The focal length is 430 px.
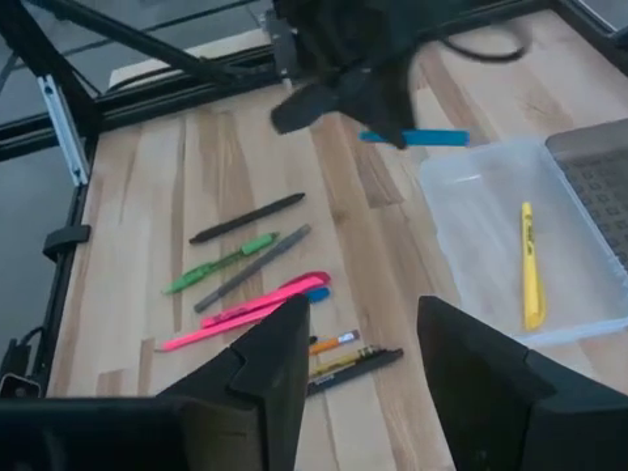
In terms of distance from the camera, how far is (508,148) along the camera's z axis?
0.45 meters

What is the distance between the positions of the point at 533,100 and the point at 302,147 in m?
0.30

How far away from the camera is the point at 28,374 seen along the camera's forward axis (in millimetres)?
425

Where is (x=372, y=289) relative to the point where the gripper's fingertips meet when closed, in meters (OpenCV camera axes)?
(0.045, 0.035, 0.312)

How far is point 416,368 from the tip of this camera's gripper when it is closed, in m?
0.29

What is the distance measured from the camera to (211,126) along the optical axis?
630 millimetres

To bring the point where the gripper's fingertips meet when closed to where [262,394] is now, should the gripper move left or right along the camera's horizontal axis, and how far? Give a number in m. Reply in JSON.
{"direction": "left", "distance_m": 0.021}

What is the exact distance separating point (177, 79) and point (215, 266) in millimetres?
372

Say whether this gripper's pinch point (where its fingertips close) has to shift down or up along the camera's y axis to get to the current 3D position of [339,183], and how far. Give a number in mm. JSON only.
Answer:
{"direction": "up", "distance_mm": 81}

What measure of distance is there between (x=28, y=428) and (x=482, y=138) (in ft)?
1.77

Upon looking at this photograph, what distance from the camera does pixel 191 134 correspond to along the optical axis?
627 millimetres

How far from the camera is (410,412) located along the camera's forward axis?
348mm

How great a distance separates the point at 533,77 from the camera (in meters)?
0.55

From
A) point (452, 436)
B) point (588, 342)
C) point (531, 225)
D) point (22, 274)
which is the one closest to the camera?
point (452, 436)

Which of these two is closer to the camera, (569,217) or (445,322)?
(445,322)

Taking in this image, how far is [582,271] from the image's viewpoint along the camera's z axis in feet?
1.26

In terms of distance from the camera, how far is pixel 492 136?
506 mm

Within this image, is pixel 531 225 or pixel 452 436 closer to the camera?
pixel 452 436

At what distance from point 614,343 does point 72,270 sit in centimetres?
57.2

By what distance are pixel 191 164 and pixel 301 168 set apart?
160 mm

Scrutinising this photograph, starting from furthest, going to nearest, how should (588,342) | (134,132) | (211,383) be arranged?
1. (134,132)
2. (588,342)
3. (211,383)

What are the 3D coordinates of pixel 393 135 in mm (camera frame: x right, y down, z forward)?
(70, -89, 376)

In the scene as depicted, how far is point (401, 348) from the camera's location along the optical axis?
0.38m

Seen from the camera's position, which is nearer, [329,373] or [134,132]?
[329,373]

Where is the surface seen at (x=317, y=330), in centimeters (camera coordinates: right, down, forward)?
(0.3, 9.1, 40.7)

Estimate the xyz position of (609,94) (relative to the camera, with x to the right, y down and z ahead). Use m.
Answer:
(0.361, -0.172, 0.506)

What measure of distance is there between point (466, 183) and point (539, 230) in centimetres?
9.3
